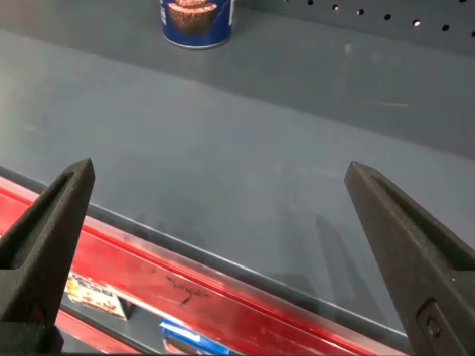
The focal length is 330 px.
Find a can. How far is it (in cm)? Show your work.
Position in the image: (196, 19)
Edges: (163, 24), (231, 24)
Span in the image = 231 - 163 = 68 px
Actual span ≈ 6.2 cm
Distance from the camera = focal length · actual span / span in the image = 330 · 6.2 / 68 = 30.1 cm
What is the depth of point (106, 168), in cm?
20.6
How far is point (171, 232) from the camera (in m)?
0.180
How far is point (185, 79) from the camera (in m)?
0.263
